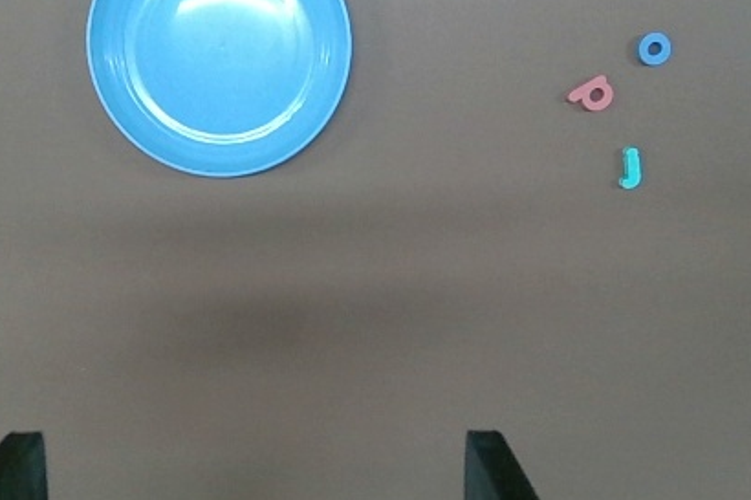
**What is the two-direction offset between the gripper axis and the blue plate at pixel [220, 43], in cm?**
left 5.4 centimetres, then up 13.3 centimetres

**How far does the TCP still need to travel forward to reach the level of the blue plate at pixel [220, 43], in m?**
0.399 metres

